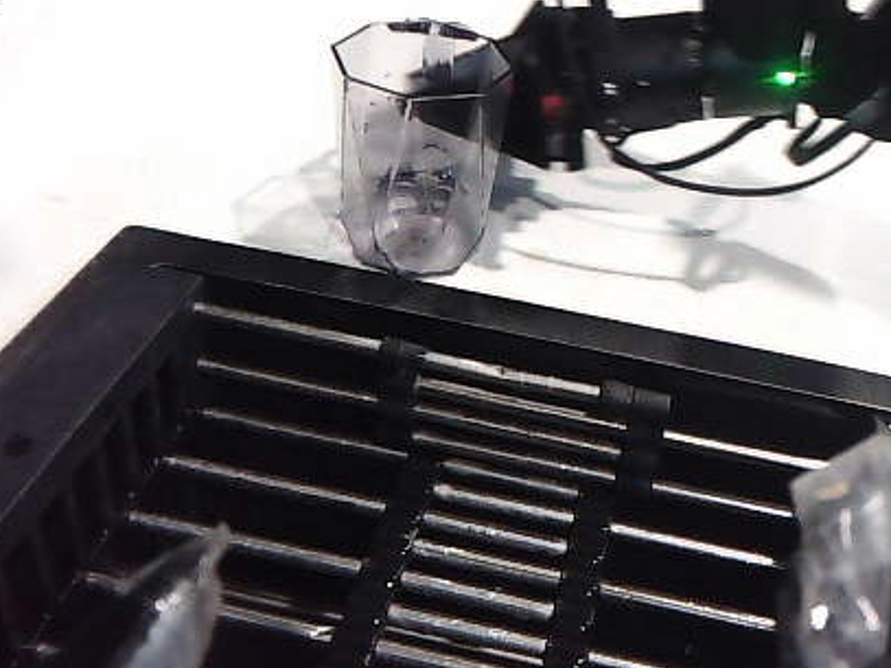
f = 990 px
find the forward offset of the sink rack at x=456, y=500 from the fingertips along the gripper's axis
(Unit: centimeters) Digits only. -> 25.6
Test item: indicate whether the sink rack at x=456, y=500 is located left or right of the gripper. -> left
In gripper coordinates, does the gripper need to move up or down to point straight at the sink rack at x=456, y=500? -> down
